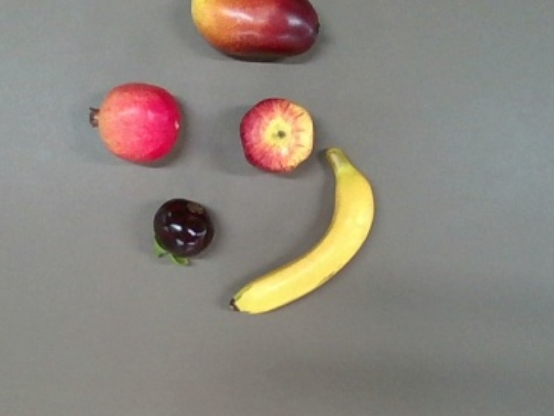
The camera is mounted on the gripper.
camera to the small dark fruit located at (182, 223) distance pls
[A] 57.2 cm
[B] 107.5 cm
[A] 57.2 cm
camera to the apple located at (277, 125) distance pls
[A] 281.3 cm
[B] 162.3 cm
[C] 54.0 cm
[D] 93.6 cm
[C] 54.0 cm
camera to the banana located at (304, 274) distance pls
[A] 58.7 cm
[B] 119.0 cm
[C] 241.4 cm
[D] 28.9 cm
[A] 58.7 cm
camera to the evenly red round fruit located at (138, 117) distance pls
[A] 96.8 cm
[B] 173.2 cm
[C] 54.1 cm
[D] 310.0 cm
[C] 54.1 cm
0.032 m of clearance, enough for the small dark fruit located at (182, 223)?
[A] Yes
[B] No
[B] No
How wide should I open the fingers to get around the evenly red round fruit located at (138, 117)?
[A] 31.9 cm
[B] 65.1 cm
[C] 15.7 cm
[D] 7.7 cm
[D] 7.7 cm
